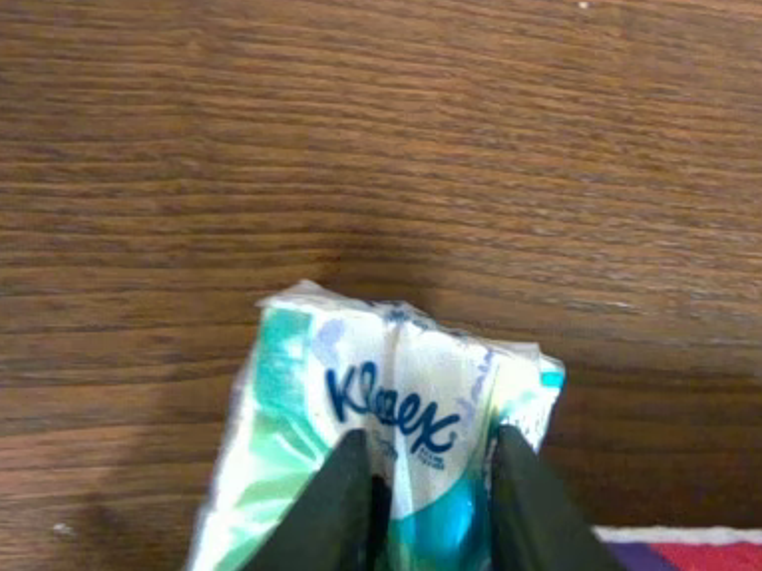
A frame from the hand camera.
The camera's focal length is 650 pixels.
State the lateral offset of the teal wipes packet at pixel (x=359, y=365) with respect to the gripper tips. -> left 10 mm
